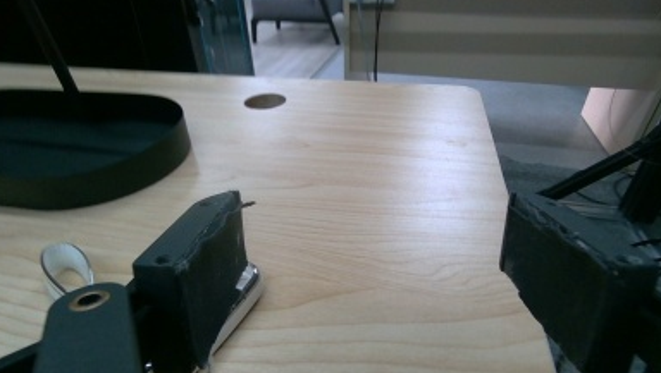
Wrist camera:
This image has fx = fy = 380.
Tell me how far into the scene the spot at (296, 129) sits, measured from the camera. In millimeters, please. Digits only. 380
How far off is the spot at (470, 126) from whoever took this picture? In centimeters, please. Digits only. 37.5
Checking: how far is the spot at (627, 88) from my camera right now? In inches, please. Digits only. 51.4
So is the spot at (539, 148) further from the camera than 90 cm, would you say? yep
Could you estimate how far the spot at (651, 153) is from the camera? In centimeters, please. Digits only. 105.6
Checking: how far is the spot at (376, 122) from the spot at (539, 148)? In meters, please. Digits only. 1.507
